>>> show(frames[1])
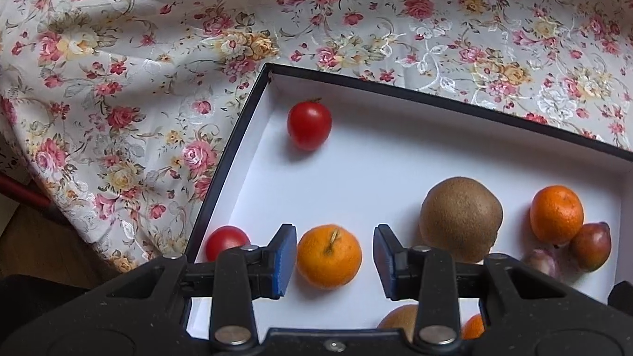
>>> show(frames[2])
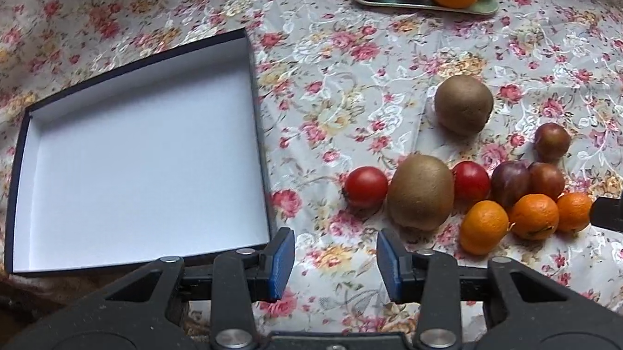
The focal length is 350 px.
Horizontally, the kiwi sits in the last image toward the right.
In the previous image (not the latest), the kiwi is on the right.
